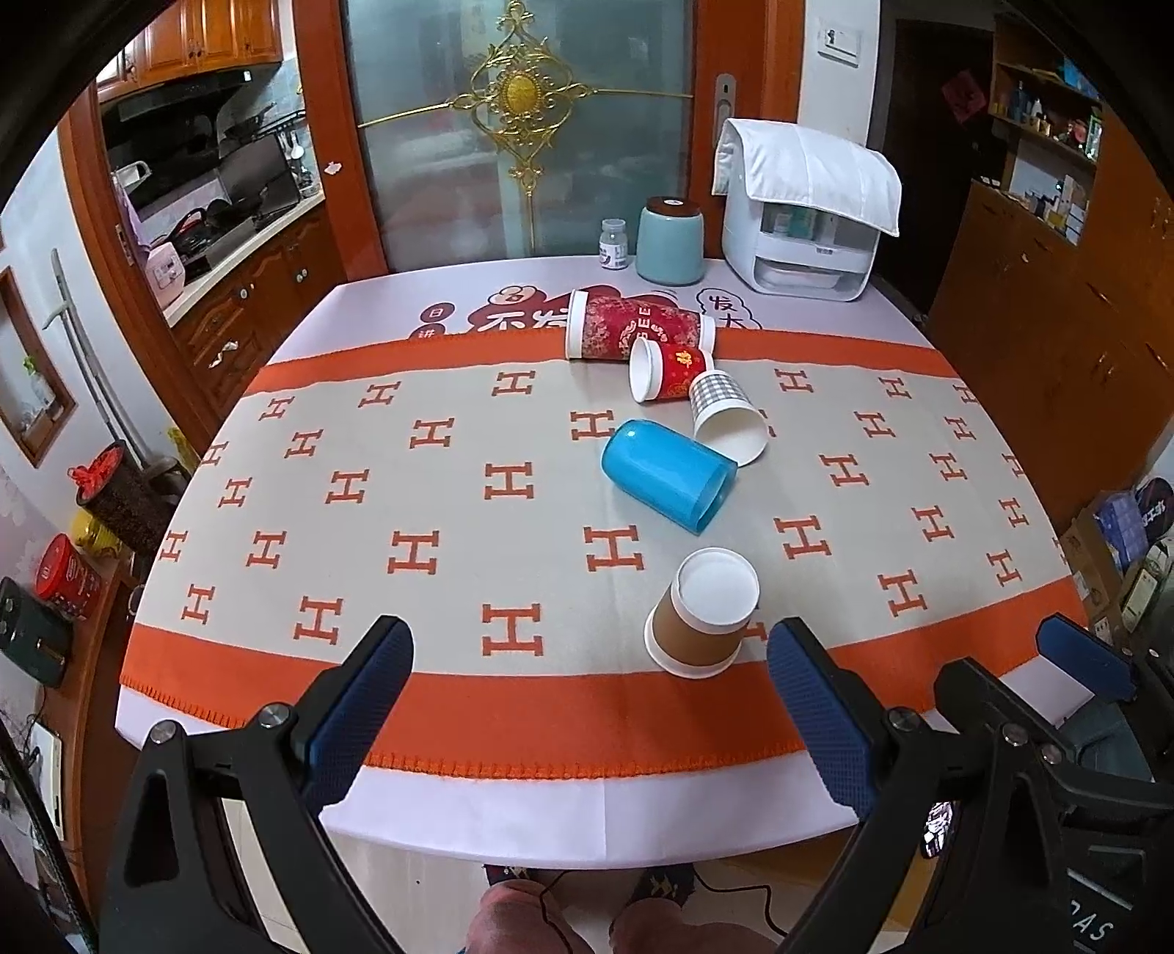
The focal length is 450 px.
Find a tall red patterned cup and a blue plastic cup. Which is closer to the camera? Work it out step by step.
Tall red patterned cup: pixel (601, 326), depth ≈ 49.3 cm
Blue plastic cup: pixel (658, 465), depth ≈ 37.2 cm
Depths: 37.2 < 49.3
Answer: blue plastic cup
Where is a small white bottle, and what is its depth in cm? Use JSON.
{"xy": [613, 243], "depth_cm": 70.0}
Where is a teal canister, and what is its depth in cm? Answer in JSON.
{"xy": [670, 256], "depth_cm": 65.4}
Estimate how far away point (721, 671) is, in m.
0.315
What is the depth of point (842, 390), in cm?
52.2
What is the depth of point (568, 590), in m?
0.363
